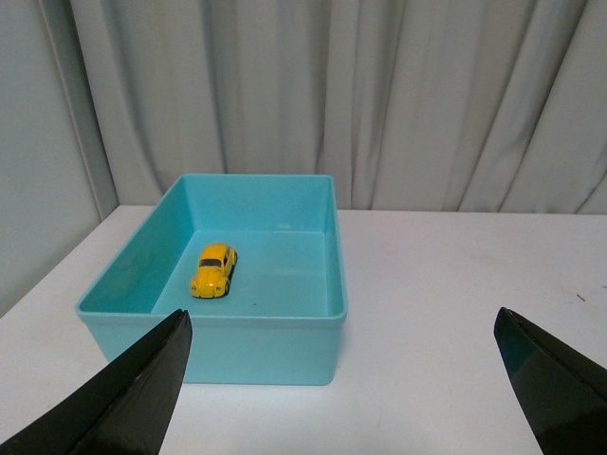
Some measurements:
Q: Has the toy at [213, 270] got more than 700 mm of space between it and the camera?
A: Nope
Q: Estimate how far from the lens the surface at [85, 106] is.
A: About 596 mm
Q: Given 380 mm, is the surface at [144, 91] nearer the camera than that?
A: Nope
